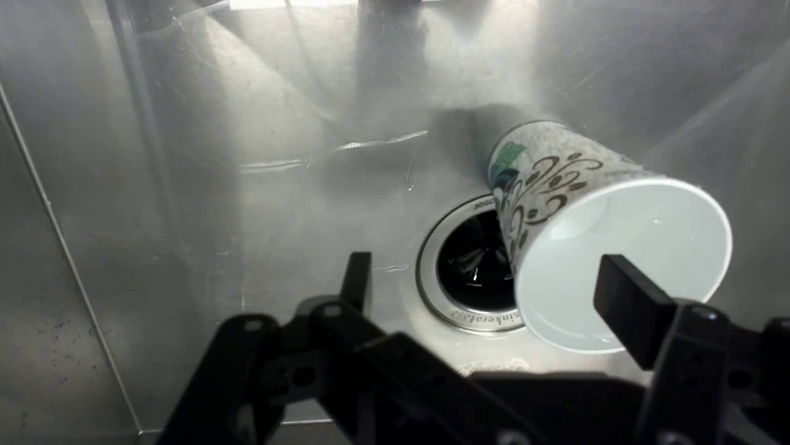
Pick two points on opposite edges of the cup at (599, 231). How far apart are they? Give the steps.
True span ≈ 8.3 cm
Edges: (548, 342), (632, 161)
Span in the image = √((632 - 548)² + (342 - 161)²) = 200 px
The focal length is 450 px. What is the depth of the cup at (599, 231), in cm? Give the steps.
Distance from the camera = focal length × true span / span in the image = 450 × 8.3 / 200 = 18.7 cm
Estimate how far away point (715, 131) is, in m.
0.28
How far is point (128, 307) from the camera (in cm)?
30.7
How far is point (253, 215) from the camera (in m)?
0.28
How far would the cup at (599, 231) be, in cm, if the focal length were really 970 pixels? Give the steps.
Distance from the camera = focal length × true span / span in the image = 970 × 8.3 / 200 = 40.3 cm
